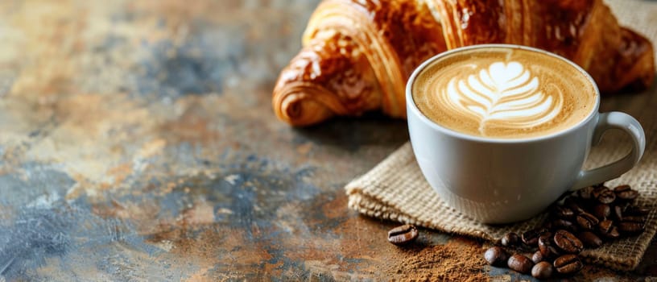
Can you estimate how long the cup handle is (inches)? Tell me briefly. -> The longest measurement of the cup handle is around 1.8 in.
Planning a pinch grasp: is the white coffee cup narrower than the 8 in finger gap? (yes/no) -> Yes.
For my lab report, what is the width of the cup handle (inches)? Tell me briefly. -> The width across the cup handle works out to 1.0 in.
